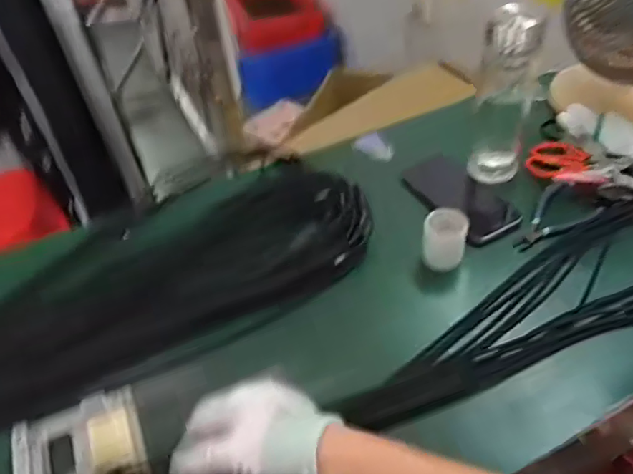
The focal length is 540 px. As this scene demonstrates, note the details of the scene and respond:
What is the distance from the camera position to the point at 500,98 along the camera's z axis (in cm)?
66.0

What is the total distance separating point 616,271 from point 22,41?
0.96 m

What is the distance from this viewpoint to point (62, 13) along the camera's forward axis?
82.1 cm

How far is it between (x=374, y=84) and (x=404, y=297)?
1.02 m

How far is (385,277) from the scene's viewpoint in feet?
2.09

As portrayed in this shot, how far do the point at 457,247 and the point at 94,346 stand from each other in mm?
427

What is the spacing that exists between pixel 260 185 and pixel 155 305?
0.638ft

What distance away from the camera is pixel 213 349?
2.236 ft

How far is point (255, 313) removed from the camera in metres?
0.69

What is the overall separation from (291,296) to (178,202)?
0.607 ft

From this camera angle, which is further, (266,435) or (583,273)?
(583,273)

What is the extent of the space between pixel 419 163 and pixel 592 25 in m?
0.29

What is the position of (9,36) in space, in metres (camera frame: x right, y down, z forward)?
(-0.501, -0.329, 0.944)

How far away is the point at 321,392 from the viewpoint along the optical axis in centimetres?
66.6

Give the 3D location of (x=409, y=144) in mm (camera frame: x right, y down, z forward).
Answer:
(143, -139, 817)

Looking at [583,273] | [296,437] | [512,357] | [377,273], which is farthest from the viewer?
[377,273]

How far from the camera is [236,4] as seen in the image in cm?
197.4

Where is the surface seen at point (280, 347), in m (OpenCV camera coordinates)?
(-0.042, 0.139, 0.681)

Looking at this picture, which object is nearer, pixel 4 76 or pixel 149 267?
pixel 149 267

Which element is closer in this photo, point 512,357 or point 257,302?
point 512,357

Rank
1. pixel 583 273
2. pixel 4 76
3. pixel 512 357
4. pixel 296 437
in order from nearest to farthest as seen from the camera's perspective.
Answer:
pixel 296 437
pixel 512 357
pixel 583 273
pixel 4 76

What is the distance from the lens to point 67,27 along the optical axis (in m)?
0.83

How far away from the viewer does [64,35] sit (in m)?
0.84
